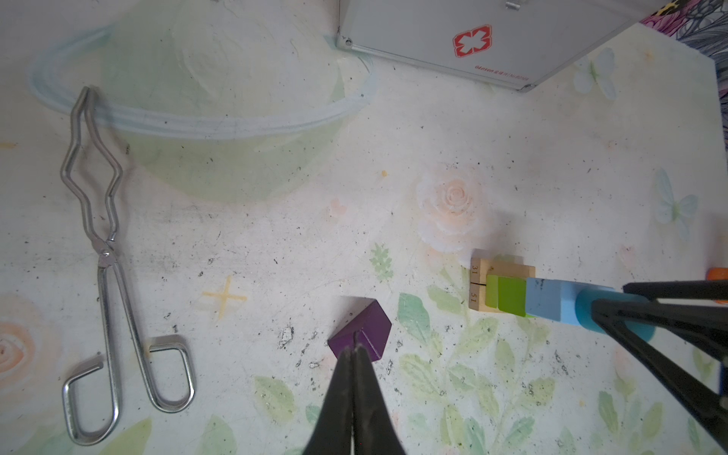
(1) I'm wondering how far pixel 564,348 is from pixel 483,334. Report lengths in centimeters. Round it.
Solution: 12
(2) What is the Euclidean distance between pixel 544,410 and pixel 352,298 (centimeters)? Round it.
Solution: 26
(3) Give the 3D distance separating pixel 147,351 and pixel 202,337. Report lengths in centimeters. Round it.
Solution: 4
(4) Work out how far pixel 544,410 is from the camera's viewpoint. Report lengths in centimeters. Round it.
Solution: 29
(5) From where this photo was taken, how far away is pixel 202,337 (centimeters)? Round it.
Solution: 20
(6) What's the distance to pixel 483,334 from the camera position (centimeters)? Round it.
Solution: 27
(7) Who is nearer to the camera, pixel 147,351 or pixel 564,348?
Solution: pixel 147,351
